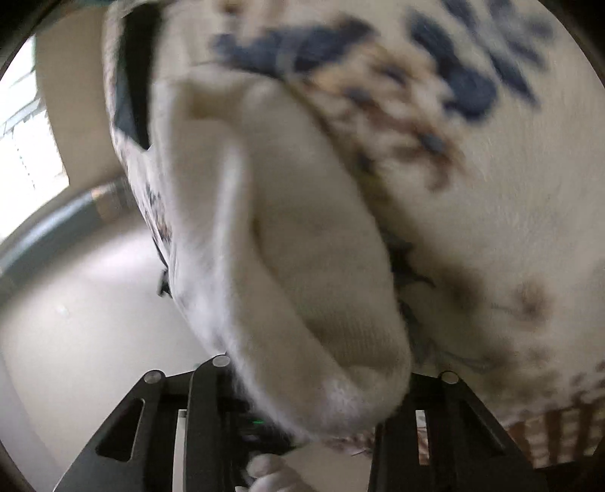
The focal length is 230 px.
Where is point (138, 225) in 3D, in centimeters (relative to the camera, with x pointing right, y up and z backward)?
(-145.6, 28.5, -161.9)

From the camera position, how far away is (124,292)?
1.44m

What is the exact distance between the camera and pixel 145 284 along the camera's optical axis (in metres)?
1.58

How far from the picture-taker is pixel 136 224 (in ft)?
5.22

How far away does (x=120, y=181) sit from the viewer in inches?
51.80

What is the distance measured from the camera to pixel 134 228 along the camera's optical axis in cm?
160.8

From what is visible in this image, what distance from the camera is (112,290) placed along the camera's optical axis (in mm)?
1382

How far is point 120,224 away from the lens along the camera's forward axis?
57.32 inches

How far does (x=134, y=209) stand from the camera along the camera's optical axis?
1.47 meters

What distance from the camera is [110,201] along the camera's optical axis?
135.5cm

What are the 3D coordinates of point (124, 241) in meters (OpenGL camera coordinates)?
(-1.612, 0.151, -1.600)

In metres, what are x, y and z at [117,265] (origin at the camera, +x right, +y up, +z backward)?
(-1.609, -0.059, -1.500)
